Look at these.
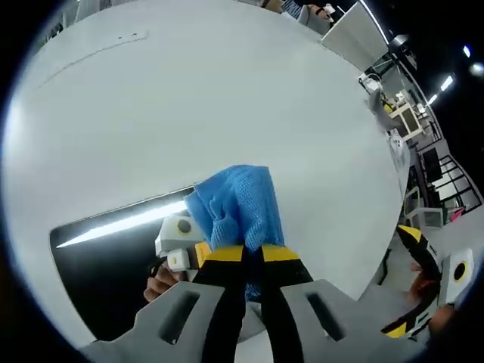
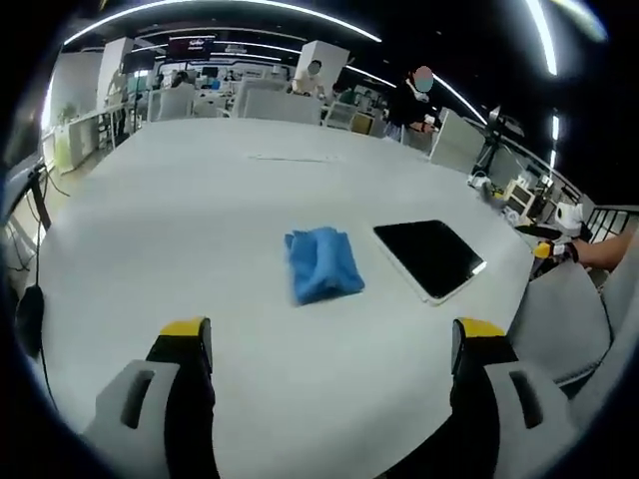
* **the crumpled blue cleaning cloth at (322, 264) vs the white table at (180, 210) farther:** the white table
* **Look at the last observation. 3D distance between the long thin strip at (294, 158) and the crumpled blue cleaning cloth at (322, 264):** 41.2 cm
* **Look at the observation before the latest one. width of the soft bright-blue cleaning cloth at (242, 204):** 6.5 cm
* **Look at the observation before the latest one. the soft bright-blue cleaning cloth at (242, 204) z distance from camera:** 11.6 cm
